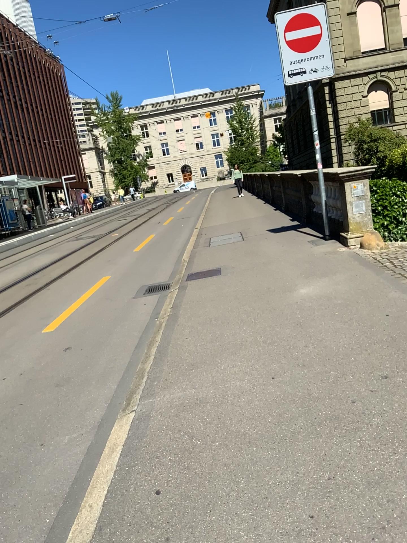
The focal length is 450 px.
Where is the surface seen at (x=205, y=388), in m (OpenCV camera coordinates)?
(0.01, 0.80, 3.07)

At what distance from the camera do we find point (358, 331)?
348 cm

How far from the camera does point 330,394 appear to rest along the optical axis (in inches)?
105

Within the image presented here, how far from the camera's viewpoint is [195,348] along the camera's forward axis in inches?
147

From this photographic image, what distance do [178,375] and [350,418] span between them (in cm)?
133

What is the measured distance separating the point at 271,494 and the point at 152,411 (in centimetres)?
112

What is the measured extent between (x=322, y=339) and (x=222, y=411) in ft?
3.61

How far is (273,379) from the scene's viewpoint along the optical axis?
2990 millimetres

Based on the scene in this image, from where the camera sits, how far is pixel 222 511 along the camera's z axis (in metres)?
1.94

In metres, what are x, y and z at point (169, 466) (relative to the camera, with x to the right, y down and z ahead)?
(-0.18, 1.00, 2.31)

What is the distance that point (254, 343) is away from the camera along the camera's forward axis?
3.60m

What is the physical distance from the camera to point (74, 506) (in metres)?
2.26

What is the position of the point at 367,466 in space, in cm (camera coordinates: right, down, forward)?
(72, 88, 202)

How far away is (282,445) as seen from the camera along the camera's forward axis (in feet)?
7.54

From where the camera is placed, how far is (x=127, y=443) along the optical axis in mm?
2607
